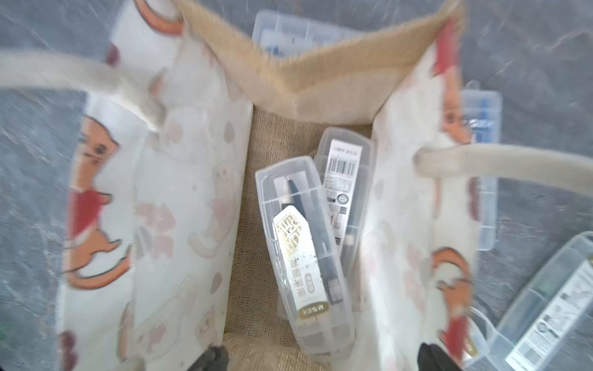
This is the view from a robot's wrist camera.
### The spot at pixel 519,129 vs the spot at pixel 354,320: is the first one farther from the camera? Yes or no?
yes

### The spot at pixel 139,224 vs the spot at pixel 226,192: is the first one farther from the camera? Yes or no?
no

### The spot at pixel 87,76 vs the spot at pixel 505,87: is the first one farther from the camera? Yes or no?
no

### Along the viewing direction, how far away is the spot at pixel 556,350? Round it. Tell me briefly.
Estimated at 0.21 m.

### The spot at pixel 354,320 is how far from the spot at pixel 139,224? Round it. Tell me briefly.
I get 0.15 m.

